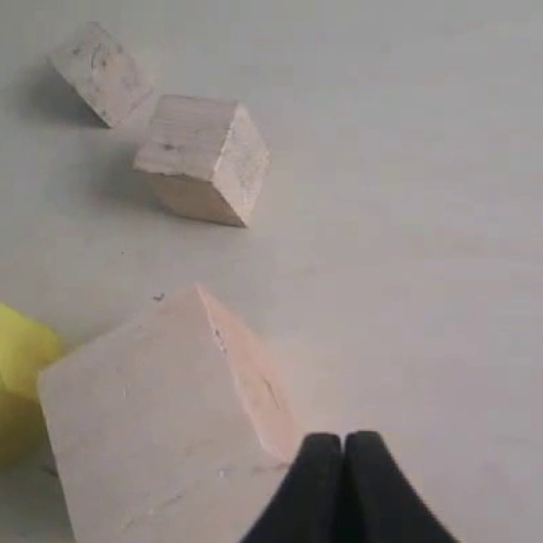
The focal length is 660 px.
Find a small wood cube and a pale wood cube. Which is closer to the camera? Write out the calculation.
Small wood cube: at (204, 158), depth ~ 34.1 cm
Pale wood cube: at (92, 61), depth ~ 41.4 cm
Depths: 34.1 < 41.4
Answer: small wood cube
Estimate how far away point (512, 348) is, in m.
0.318
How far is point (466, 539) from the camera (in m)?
0.291
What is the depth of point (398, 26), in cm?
41.3
